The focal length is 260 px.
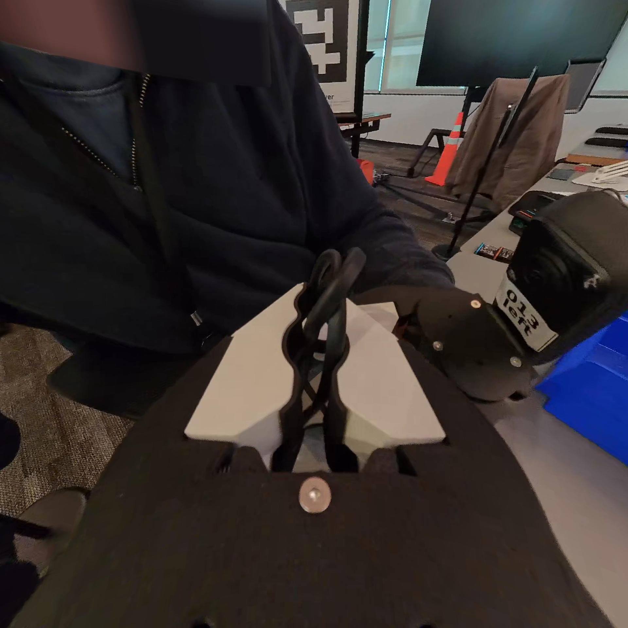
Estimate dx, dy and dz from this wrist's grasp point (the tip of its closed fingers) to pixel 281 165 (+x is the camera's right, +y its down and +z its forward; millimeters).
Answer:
(-38, -155, 148)

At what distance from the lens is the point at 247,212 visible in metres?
0.292

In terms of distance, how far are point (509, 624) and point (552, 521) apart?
323 mm

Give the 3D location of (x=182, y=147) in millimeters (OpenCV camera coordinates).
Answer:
(-121, -154, 243)

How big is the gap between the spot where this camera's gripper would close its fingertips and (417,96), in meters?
5.602

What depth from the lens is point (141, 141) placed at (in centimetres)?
21.4

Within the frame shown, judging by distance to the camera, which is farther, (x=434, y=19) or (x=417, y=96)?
(x=417, y=96)

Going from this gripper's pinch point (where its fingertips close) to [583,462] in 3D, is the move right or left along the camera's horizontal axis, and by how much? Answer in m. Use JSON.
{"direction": "right", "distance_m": 0.288}

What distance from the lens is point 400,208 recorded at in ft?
9.007

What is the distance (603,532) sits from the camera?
0.783ft

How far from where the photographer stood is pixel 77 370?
0.295m

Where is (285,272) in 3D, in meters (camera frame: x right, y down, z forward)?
(-0.040, -0.057, 0.361)

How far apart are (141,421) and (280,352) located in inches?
1.64

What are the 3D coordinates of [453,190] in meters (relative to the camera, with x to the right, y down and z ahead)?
(1.054, -0.933, 1.986)

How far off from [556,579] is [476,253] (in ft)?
2.304

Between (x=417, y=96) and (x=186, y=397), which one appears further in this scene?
(x=417, y=96)

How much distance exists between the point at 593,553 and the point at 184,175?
498 mm

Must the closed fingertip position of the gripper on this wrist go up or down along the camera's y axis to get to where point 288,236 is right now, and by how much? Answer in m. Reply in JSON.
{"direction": "up", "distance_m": 0.087}

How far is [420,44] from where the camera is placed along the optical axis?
4066 millimetres

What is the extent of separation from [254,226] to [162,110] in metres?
0.124

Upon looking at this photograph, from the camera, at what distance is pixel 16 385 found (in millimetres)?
1187

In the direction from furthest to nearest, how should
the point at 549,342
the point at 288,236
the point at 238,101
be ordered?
1. the point at 288,236
2. the point at 238,101
3. the point at 549,342

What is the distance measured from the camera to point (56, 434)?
3.347 ft

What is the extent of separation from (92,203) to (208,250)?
0.311ft

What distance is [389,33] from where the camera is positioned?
13.981 feet

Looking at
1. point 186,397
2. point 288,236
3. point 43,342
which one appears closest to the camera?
point 186,397

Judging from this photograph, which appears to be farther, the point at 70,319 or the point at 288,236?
the point at 288,236
